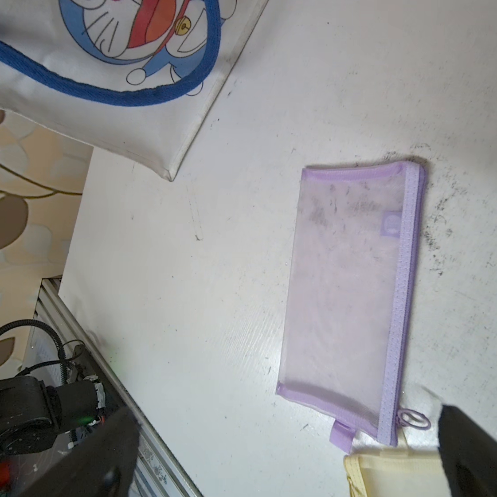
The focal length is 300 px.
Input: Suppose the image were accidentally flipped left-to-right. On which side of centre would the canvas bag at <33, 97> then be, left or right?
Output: Right
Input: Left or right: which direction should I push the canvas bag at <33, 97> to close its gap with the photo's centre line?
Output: Right
